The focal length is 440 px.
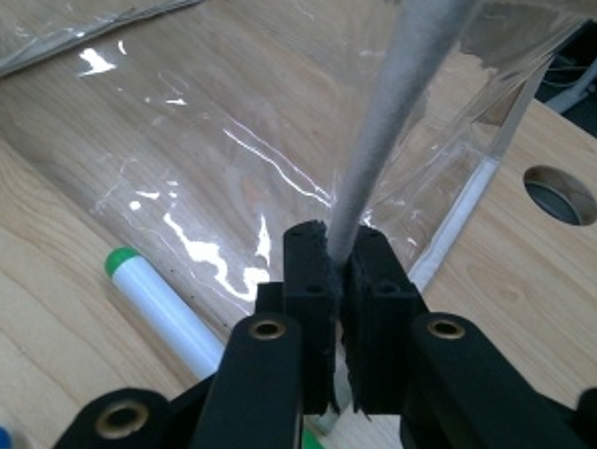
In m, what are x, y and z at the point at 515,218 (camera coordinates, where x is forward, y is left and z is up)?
(0.253, -0.125, 0.003)

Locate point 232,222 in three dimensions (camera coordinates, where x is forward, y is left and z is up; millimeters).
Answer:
(209, 32, 1)

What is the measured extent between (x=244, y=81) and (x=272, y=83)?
0.018 m

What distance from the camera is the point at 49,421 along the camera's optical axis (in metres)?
0.144

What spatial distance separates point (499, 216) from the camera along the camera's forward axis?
0.826ft

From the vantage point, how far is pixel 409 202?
243mm

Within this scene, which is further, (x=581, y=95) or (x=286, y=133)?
(x=581, y=95)

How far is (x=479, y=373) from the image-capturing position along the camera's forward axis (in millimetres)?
60

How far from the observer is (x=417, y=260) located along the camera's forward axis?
0.219 m

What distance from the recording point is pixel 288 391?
0.185 ft

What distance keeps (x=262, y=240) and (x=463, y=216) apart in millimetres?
117

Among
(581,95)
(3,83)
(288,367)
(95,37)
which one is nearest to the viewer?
(288,367)

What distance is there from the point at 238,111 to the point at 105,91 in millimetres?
75

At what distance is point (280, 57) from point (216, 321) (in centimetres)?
19.9

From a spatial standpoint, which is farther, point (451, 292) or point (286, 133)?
point (286, 133)

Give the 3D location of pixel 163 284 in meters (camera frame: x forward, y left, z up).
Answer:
(0.169, 0.052, -0.023)

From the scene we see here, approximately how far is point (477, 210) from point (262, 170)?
12.5 centimetres

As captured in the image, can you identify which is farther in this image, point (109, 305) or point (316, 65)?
point (316, 65)

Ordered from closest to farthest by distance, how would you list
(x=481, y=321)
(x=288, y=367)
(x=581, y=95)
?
(x=288, y=367) < (x=481, y=321) < (x=581, y=95)

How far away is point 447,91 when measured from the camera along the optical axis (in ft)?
1.051

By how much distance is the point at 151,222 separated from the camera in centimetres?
20.0

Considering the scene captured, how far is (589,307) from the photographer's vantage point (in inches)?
8.83

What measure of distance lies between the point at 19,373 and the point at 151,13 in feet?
0.821
